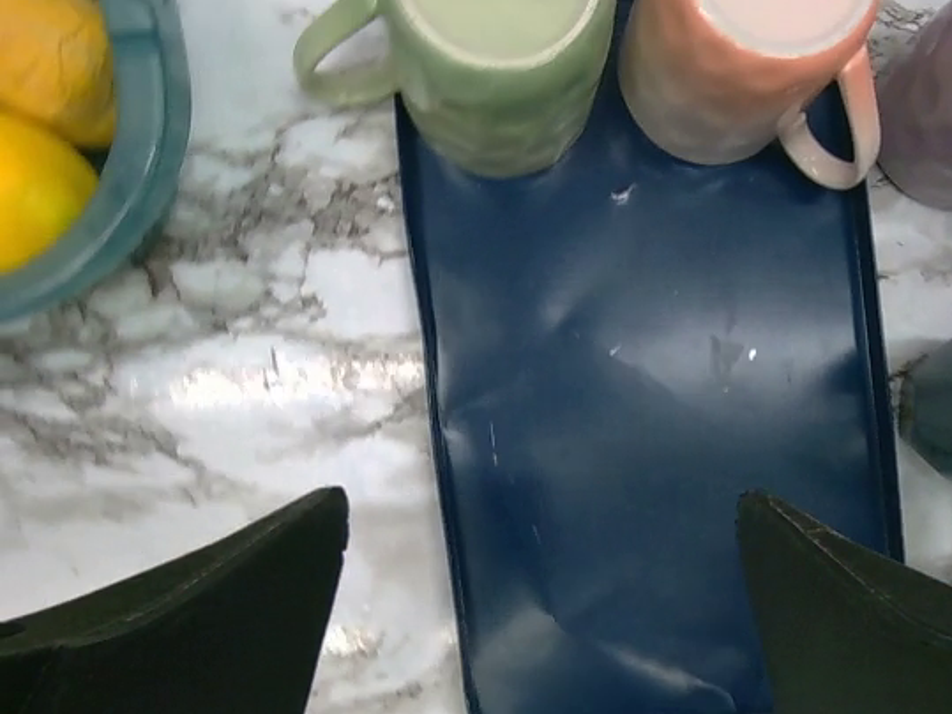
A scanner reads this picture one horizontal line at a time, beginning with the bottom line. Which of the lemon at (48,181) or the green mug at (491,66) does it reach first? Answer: the lemon
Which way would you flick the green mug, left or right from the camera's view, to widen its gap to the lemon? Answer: right
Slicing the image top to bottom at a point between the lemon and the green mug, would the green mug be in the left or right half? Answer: right
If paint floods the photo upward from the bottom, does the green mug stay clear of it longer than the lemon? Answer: yes
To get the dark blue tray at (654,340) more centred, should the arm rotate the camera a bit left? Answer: no
